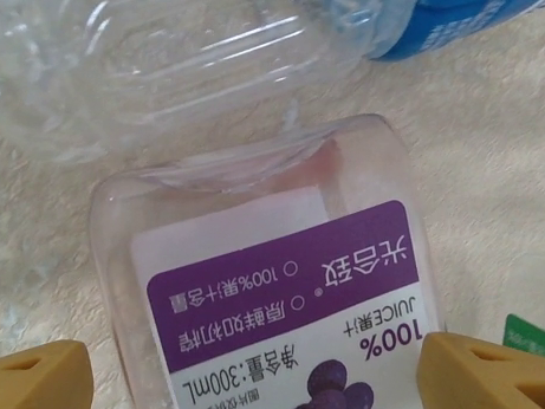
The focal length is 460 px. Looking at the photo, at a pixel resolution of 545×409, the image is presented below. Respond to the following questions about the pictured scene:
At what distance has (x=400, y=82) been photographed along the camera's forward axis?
130 millimetres

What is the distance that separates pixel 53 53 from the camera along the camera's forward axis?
0.114m

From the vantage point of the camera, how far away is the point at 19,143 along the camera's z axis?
4.50 inches

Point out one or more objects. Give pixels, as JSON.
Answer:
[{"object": "clear grape juice bottle", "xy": [276, 322]}, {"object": "clear blue-labelled bottle", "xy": [228, 14]}]

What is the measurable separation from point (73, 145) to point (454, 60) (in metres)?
0.108

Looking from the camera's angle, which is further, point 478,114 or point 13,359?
point 478,114

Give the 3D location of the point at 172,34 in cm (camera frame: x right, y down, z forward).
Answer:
(-2.6, -4.5, 11.8)

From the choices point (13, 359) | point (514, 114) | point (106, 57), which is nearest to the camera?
point (13, 359)

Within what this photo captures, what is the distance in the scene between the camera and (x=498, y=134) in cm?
13.6

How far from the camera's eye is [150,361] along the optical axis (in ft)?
0.412

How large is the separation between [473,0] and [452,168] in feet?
0.212

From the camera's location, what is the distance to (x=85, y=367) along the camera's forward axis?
0.093m

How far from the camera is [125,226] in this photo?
121mm

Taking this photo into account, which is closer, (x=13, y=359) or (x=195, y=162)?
(x=13, y=359)

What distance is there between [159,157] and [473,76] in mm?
92

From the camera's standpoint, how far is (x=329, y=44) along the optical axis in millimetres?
125

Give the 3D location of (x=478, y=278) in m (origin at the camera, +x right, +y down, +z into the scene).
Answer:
(0.061, 0.022, 0.140)

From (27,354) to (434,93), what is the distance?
0.391ft
